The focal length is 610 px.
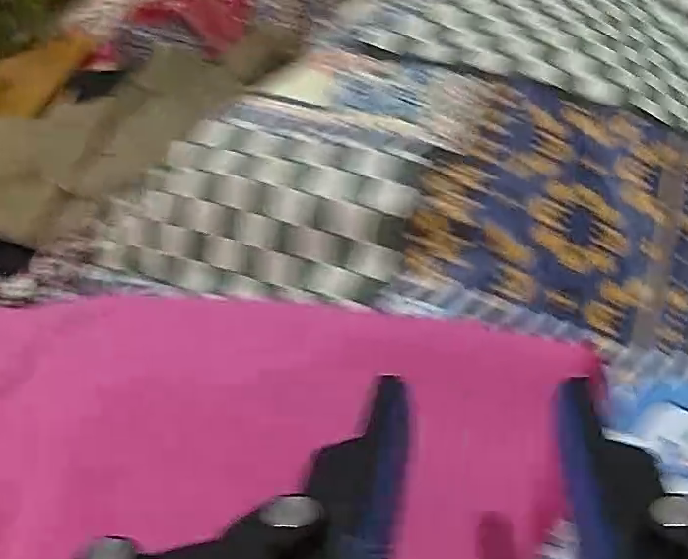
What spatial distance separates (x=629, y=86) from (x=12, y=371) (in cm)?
33.3

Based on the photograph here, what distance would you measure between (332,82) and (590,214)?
150 mm

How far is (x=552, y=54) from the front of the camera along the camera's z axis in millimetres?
297

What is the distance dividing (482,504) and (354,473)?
112 millimetres

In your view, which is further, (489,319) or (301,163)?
(301,163)

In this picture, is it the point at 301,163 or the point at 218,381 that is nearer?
the point at 218,381

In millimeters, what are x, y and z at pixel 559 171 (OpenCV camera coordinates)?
(98, -50, 266)

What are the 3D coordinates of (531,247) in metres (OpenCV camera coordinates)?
(0.080, -0.013, 0.254)

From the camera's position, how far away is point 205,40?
0.590 metres

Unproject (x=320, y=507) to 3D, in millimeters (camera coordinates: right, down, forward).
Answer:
(-4, 32, 83)

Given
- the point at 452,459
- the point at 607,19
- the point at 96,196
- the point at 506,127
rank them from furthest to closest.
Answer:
1. the point at 96,196
2. the point at 607,19
3. the point at 506,127
4. the point at 452,459

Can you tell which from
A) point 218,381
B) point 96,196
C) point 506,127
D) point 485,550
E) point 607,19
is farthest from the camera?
point 96,196

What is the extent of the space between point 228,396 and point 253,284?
3.53 inches

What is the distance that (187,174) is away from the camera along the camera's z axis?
0.309m

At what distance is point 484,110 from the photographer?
28.7 cm

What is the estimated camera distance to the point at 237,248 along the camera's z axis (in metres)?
0.296

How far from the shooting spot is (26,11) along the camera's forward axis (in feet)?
4.501

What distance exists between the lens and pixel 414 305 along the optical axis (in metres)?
0.258

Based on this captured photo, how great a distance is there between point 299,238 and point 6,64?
893 mm

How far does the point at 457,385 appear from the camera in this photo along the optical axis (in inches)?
8.37

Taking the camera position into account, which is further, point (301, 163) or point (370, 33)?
point (370, 33)

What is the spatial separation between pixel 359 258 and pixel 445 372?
0.079 m

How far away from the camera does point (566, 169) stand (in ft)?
0.873
